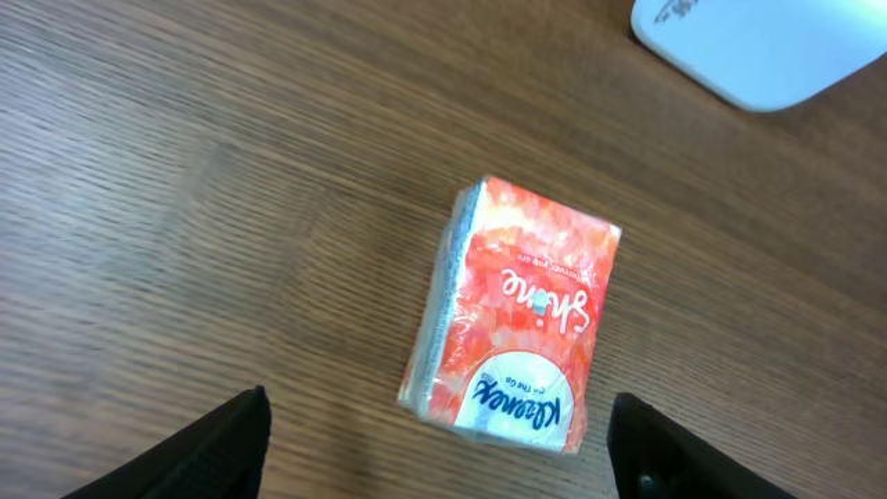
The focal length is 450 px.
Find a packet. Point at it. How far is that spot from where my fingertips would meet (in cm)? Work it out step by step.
Where the fingertips would meet: pixel (438, 413), depth: about 9.5 cm
Packet: pixel (503, 351), depth: about 12.9 cm
Ahead = object depth - fingertip depth = 12.9 - 9.5 = 3.4 cm
Right of the fingertips: about 1.9 cm
Down from the fingertips: about -0.5 cm
Distance = sqrt(ahead^2 + right^2 + down^2) = sqrt(3.4^2 + 1.9^2 + (-0.5)^2) = 3.9 cm
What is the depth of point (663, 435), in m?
0.07
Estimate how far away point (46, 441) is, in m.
0.12
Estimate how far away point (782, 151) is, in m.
0.22
